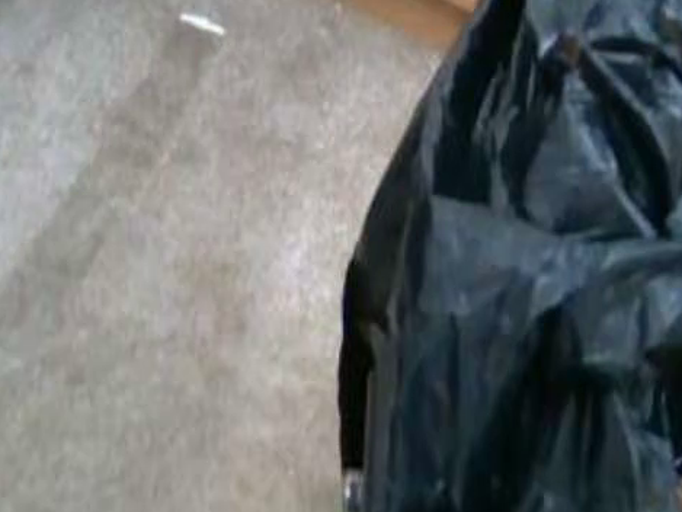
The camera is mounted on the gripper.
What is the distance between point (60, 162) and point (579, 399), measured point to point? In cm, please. 64.7
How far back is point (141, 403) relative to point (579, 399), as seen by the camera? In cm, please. 47.4
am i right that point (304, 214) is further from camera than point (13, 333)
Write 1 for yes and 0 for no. 1
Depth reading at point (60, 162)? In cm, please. 66.2
